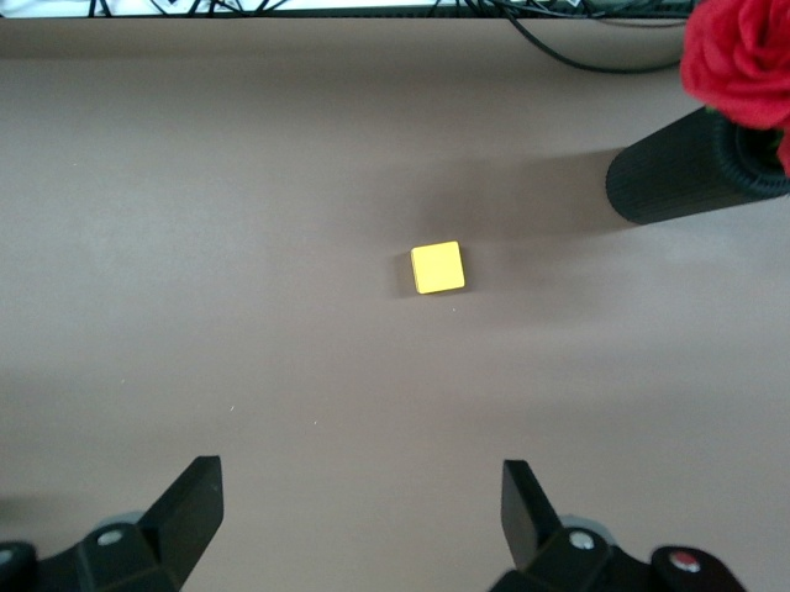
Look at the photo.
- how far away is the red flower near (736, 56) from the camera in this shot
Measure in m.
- roughly 0.280 meters
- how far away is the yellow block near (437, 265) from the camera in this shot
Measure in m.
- roughly 0.512 meters
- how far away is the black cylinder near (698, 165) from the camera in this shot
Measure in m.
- roughly 0.384 meters
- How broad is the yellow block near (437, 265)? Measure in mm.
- roughly 52 millimeters
